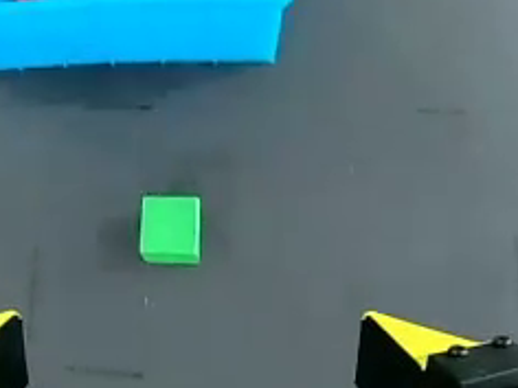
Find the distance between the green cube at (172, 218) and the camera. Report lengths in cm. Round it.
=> Depth: 23 cm.
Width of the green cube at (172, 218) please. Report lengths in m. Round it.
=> I'd estimate 0.03 m.
